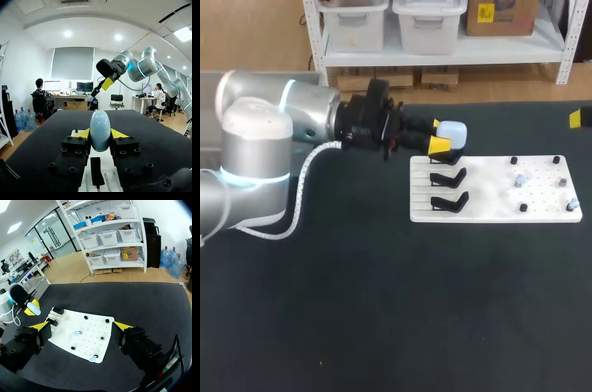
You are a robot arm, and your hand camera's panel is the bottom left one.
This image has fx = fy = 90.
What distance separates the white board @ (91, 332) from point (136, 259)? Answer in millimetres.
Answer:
1662 mm
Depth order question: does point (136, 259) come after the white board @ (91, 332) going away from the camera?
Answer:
yes
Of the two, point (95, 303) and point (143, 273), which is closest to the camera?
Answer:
point (95, 303)
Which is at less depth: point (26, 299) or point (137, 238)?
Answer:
point (26, 299)
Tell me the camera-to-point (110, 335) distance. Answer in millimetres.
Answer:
241 mm
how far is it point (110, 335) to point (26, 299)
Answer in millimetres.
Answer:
345 mm
